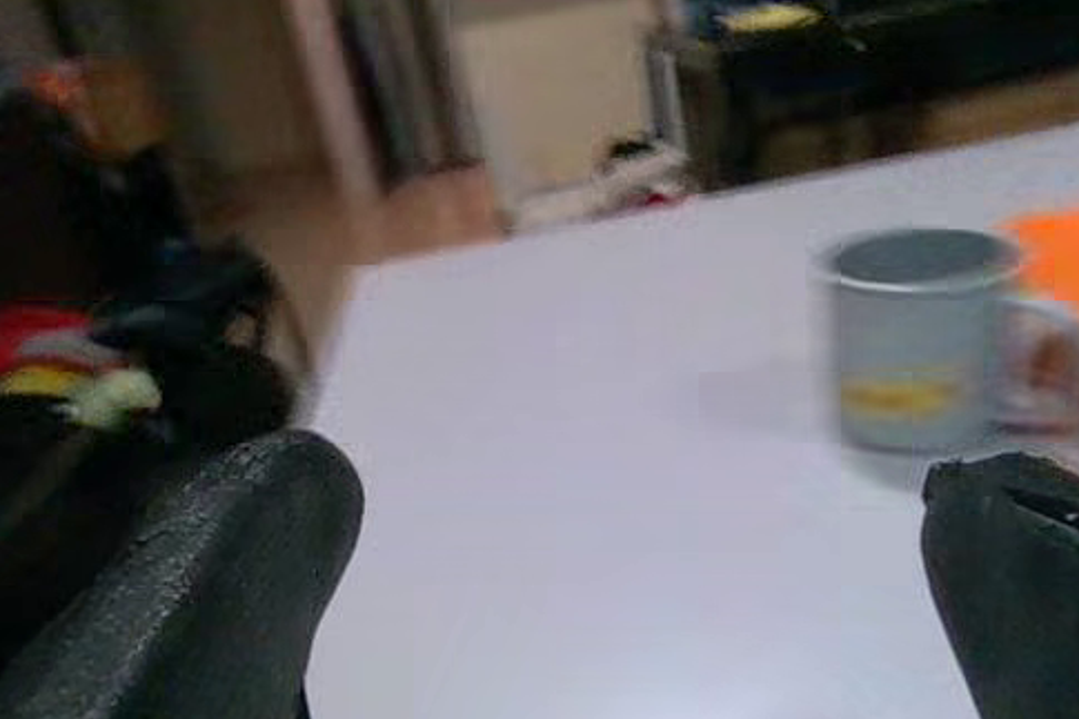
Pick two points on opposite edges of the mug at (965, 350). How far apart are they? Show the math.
Physical span ≈ 9.4 cm
Edge pixels: (954, 230), (975, 443)
Apparent span = √((975 − 954)² + (443 − 230)²) = 214 px
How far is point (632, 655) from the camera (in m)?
0.308
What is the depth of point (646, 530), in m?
0.370
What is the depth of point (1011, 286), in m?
0.344
